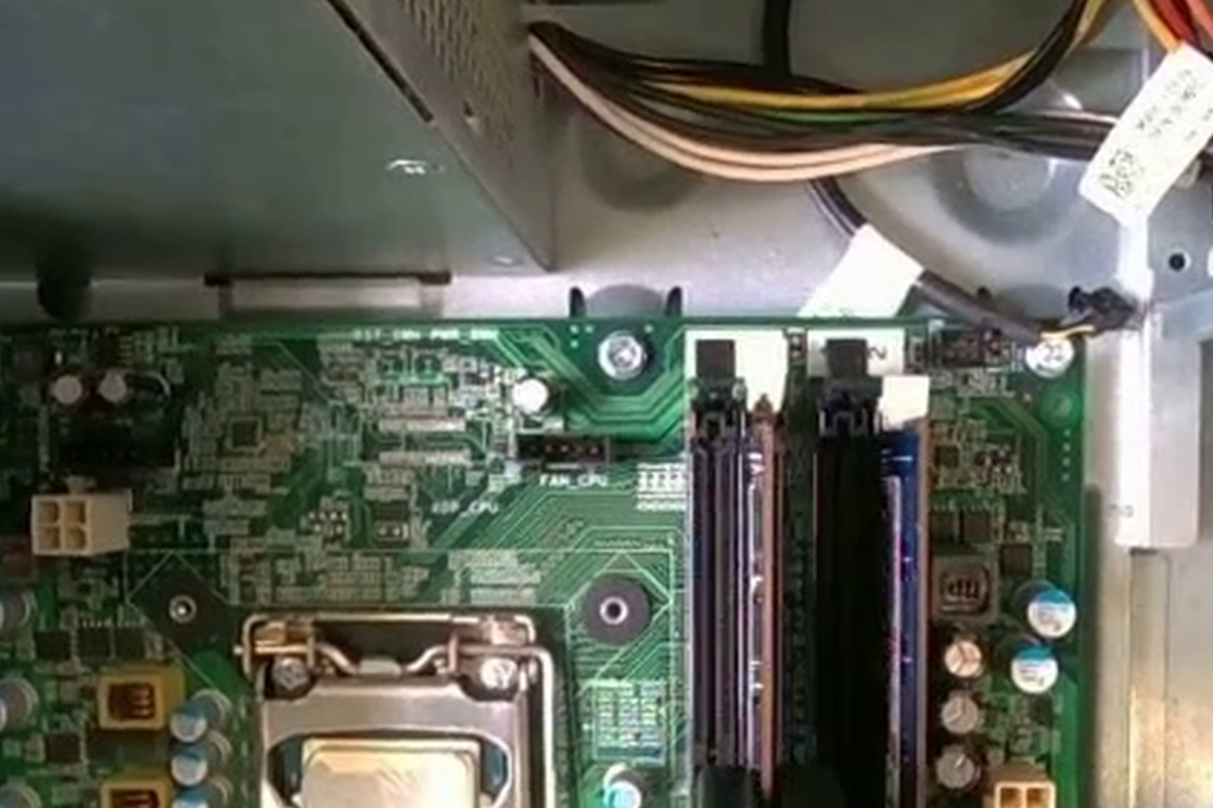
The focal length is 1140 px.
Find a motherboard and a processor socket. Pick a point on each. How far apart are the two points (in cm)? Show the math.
Motherboard: pixel (196, 648), depth ≈ 19.6 cm
Processor socket: pixel (400, 720), depth ≈ 19.2 cm
Gap in the image plane ≈ 3.8 cm
Depth gap = 19.6 − 19.2 = 0.4 cm
Distance = √(gap in the image plane² + depth gap²) = √(3.8² + 0.4²) = 3.8 cm
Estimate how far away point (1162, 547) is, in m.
0.21
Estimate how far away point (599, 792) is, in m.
0.20
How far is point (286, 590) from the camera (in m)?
0.20
